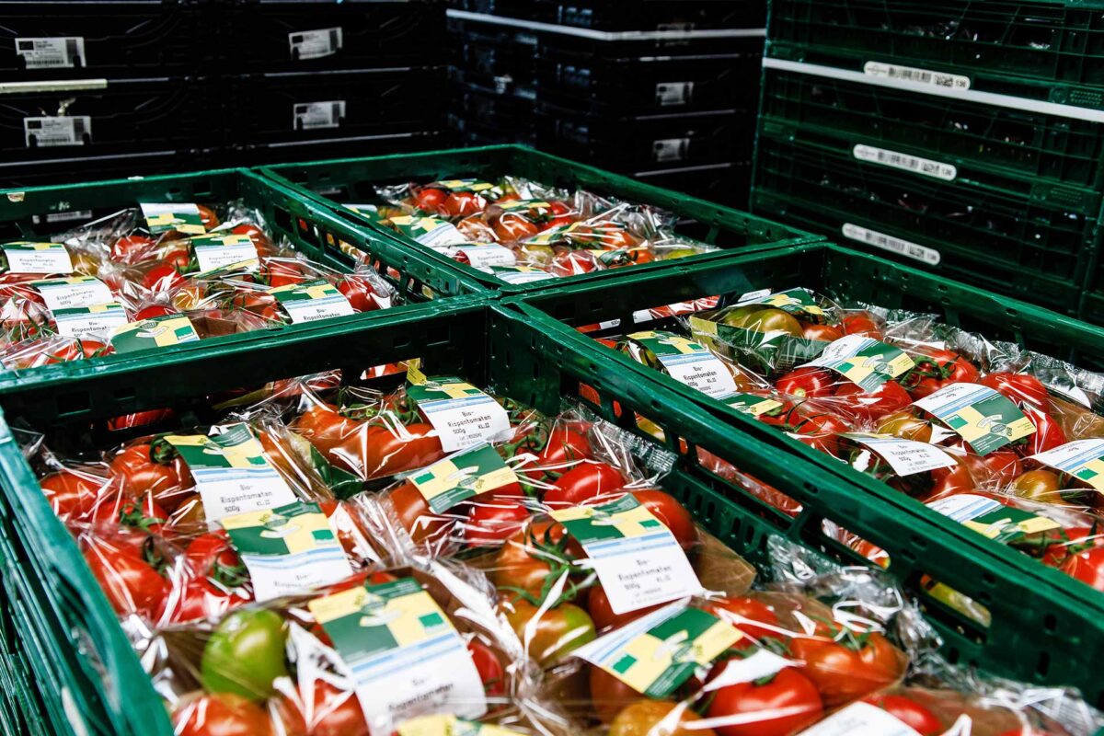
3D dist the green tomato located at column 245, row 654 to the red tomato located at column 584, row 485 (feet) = 1.0
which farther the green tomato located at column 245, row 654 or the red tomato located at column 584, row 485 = red tomato
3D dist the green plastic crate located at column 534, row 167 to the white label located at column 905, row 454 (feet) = 3.0
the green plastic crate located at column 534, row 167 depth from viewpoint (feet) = 6.4
